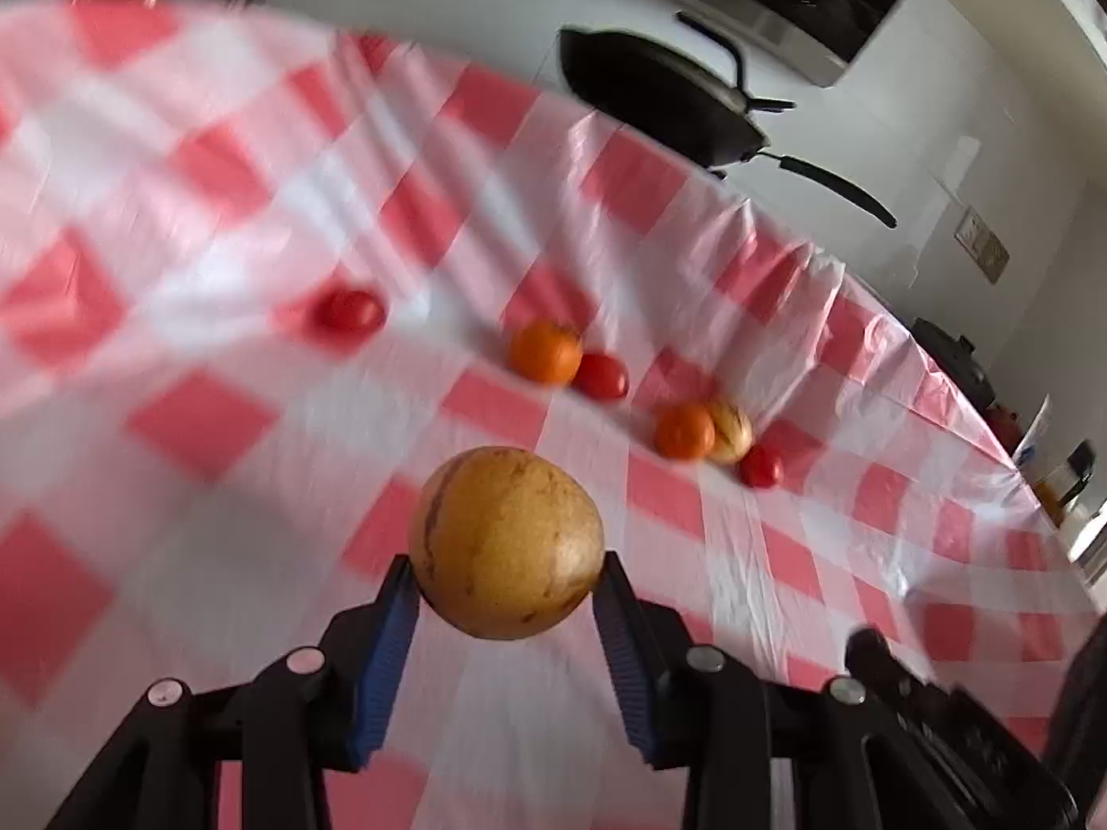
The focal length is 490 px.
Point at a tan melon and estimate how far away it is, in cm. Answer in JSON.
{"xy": [505, 544], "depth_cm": 9.7}
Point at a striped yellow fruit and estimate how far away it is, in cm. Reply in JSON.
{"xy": [731, 431], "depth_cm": 31.9}
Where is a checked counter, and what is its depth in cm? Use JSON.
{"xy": [789, 550], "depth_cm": 30.3}
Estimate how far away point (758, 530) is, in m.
0.304
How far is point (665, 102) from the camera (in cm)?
43.4
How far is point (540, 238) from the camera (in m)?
0.315
